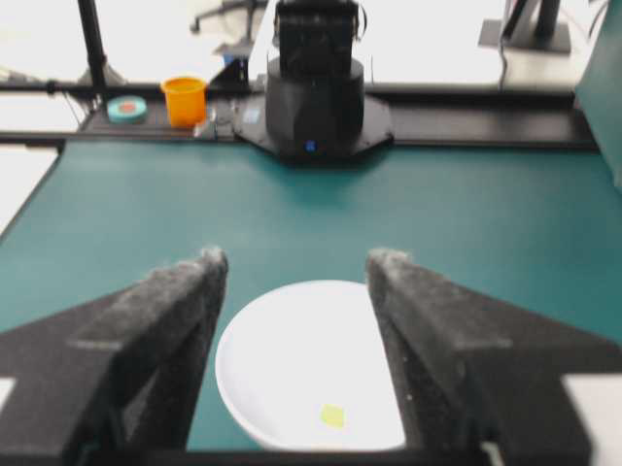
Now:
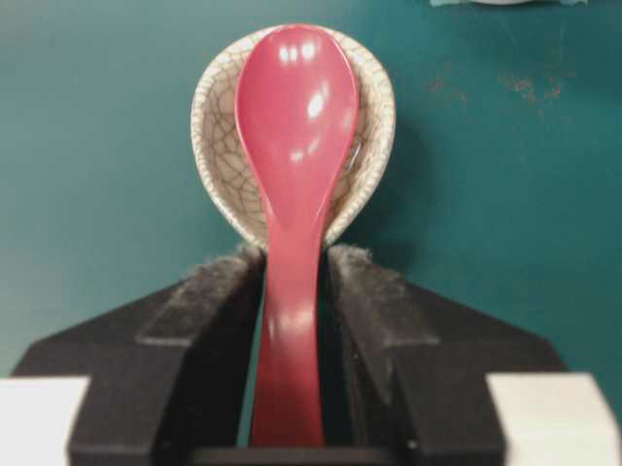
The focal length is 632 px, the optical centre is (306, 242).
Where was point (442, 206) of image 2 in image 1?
out of view
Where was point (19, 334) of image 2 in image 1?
out of view
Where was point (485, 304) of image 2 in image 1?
out of view
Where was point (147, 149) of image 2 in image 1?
out of view
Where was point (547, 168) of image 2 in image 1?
out of view
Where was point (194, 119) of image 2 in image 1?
out of view
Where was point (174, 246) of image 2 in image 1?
out of view
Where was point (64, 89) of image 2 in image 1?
out of view
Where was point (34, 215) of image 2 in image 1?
out of view
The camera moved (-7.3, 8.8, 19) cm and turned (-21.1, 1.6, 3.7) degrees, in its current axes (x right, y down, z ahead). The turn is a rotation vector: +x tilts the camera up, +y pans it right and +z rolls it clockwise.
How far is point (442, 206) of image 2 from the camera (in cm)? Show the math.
In image 1: out of view, so can't triangulate
Depth ≈ 21.5 cm
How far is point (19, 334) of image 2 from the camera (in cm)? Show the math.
In image 1: out of view, so can't triangulate
Depth ≈ 19.0 cm
